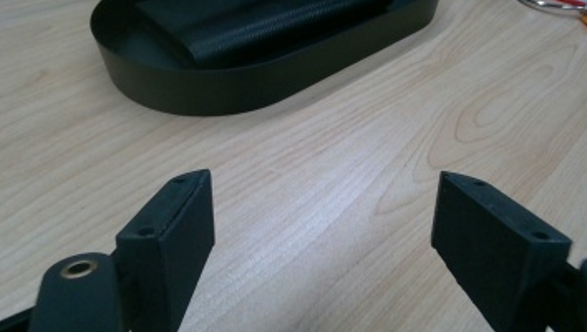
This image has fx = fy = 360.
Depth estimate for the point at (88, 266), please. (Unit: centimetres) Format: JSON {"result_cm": 6.5}
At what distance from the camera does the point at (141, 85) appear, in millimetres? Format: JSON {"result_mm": 209}
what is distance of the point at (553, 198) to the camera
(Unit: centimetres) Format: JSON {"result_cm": 18.1}
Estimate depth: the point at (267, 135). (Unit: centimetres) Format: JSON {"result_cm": 20.7}
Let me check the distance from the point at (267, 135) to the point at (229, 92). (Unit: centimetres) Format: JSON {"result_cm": 3.3}
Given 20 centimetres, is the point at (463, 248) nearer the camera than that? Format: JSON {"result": true}
